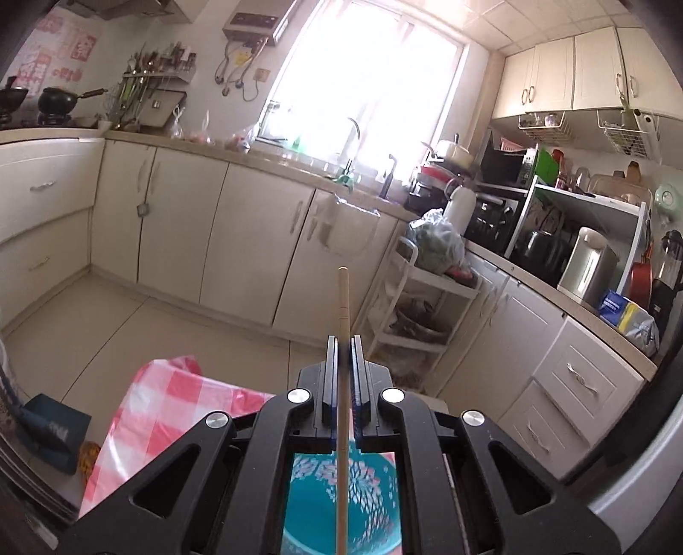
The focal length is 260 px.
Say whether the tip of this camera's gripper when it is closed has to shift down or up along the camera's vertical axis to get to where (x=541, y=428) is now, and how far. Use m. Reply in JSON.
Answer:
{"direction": "down", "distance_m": 0.412}

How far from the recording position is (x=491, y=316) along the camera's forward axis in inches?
35.20

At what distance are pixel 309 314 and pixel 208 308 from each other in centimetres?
50.0

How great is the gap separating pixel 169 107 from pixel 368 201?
4.401 ft

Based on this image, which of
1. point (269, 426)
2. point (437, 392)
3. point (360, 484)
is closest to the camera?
point (269, 426)

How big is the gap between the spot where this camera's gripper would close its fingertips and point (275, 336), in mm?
1198

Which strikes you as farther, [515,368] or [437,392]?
[437,392]

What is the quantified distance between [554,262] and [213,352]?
1.549 meters

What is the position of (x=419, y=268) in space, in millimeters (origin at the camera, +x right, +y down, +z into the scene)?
(286, -33, 912)

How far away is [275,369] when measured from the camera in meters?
1.080

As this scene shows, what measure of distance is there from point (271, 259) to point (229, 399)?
2.524 ft

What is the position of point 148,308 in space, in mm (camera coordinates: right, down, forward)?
(-931, 153, 1024)

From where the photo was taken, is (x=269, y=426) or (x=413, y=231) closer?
(x=269, y=426)

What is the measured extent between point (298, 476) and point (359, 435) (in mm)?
213

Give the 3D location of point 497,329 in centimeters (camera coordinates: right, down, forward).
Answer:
(59.2, 19.5, 84.6)

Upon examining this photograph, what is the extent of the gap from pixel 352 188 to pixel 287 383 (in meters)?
0.847

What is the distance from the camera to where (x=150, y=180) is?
0.875 meters

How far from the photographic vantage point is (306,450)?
0.222ft

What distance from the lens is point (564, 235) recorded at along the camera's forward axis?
1.060 m

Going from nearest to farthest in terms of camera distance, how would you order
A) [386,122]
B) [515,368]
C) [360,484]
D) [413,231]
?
[360,484]
[515,368]
[413,231]
[386,122]

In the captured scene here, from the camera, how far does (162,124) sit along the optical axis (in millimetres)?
1087

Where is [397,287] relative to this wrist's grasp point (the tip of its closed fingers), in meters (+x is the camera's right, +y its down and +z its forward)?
(0.211, 0.002, 0.814)

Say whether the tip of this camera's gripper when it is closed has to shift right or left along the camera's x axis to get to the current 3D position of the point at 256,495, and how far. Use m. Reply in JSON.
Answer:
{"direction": "left", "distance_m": 0.018}

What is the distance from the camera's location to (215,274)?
3.566 feet

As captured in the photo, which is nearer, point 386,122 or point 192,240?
point 192,240

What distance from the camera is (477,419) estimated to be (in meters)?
0.063

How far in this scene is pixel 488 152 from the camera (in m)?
1.191
